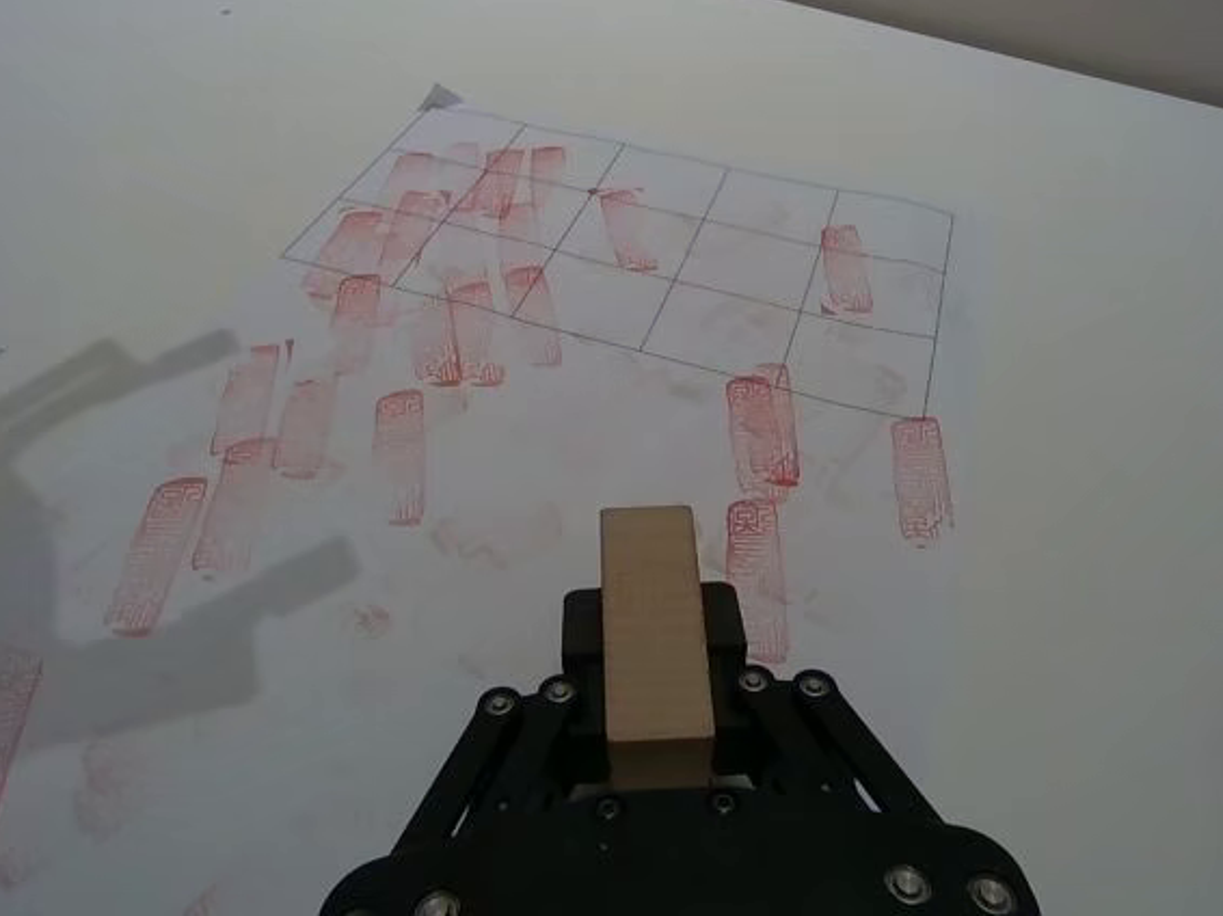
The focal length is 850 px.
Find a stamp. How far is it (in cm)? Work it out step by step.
Location: (163, 536)
Opposite edges: (125, 635), (184, 477)
Span in the image = sqrt((184 - 125)^2 + (635 - 477)^2) = 169 px
Real span ≈ 4.1 cm
Distance from the camera = focal length * real span / span in the image = 850 * 4.1 / 169 = 20.6 cm
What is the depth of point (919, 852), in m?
0.10
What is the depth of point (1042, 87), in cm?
33.8
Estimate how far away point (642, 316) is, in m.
0.26
